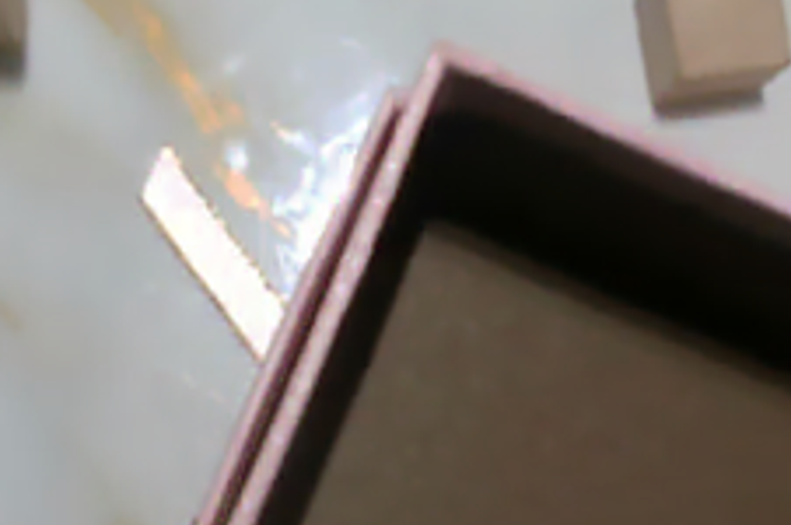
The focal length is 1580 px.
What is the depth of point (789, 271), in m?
0.22
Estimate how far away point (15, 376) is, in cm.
27.5
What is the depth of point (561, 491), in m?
0.27
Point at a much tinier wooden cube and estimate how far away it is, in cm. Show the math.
Location: (712, 22)
Endpoints: (643, 44), (785, 21)
Size in pixels = √((785 - 643)² + (44 - 21)²) = 144 px
True size ≈ 2.4 cm
Depth = focal length × true size / size in pixels = 1580 × 2.4 / 144 = 26.3 cm
